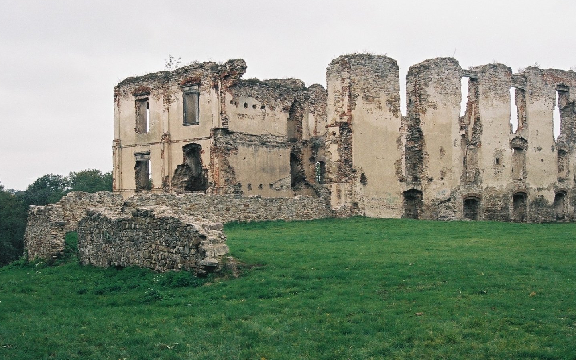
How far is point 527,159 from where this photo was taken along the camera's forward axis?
34348mm

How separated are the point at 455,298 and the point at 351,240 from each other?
8.64 meters

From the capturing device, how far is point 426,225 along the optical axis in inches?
956

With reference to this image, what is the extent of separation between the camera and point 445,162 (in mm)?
30773

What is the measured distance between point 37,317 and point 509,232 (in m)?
16.7

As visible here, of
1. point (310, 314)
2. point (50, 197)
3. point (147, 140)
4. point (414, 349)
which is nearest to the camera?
point (414, 349)

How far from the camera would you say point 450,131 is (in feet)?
102

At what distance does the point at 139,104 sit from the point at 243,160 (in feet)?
25.7

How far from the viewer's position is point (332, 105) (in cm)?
2928

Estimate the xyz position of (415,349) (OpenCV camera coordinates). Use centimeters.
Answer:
(179, 238, 789)

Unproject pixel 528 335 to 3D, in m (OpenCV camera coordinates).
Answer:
(3.52, 2.28, 8.19)

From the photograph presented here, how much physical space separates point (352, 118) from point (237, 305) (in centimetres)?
1925

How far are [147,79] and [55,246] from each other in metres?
17.3

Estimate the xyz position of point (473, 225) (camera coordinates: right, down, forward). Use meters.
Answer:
(7.90, 1.95, 24.00)

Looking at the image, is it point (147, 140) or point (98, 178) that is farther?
point (98, 178)

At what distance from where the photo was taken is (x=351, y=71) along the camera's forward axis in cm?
2878

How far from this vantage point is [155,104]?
1374 inches

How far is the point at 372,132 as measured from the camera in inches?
1158

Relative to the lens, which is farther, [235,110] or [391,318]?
[235,110]

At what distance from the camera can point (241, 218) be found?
25323 millimetres

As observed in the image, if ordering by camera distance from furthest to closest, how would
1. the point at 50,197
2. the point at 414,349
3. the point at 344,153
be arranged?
the point at 50,197 → the point at 344,153 → the point at 414,349

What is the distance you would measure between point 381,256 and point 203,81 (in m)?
21.4

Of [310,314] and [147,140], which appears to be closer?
[310,314]
